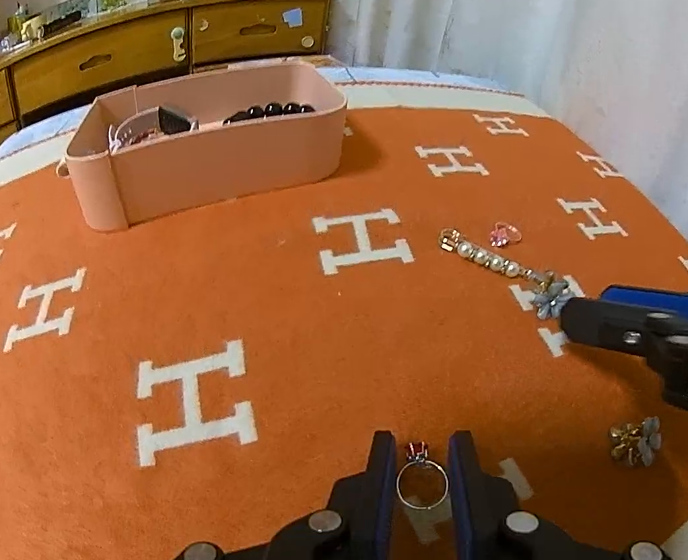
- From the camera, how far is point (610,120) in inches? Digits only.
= 12.9
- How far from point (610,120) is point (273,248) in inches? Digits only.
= 14.1
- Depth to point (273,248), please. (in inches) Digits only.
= 7.9
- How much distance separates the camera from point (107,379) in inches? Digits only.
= 5.7
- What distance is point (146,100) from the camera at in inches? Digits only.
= 10.9
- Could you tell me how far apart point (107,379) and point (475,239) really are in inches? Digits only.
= 7.7
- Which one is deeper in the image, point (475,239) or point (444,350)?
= point (475,239)
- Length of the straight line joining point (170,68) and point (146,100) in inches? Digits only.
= 30.0
